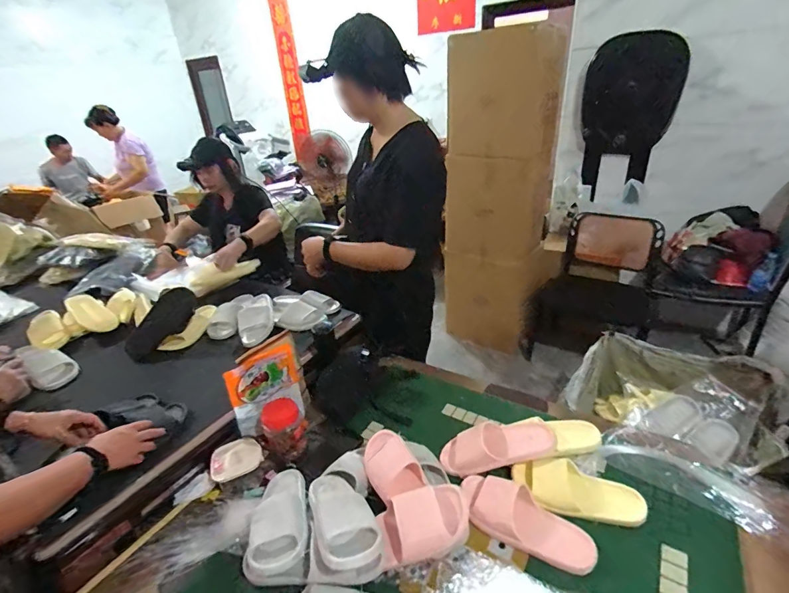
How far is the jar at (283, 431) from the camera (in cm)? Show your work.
Edges: (285, 396), (285, 458)
True span parallel to the image plane ≈ 15.2 cm
Apparent span = 458 - 396 = 62 px
Focal length ≈ 390 px
Distance = focal length * true span / apparent span = 390 * 15.2 / 62 = 95.6 cm
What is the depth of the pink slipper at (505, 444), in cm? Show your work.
Edges: (439, 458), (552, 430)
True span parallel to the image plane ≈ 26.6 cm
Apparent span = sqrt((552 - 439)^2 + (458 - 430)^2) = 116 px
Distance = focal length * true span / apparent span = 390 * 26.6 / 116 = 89.4 cm
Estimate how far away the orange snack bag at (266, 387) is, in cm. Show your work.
Edges: (278, 342), (303, 417)
True span parallel to the image plane ≈ 20.6 cm
Apparent span = sqrt((303 - 278)^2 + (417 - 342)^2) = 79 px
Distance = focal length * true span / apparent span = 390 * 20.6 / 79 = 101.7 cm
